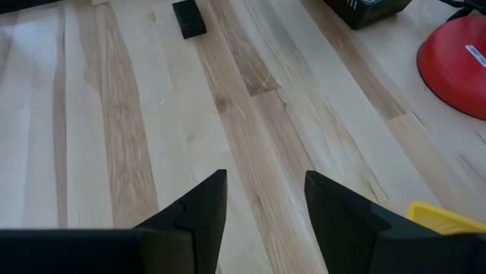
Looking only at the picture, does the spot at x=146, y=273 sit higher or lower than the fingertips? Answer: lower
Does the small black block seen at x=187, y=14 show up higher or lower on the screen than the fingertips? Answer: higher
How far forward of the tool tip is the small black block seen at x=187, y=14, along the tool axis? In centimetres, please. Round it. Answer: 29
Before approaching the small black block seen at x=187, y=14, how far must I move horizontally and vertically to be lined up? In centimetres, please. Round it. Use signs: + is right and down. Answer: [-9, -10]
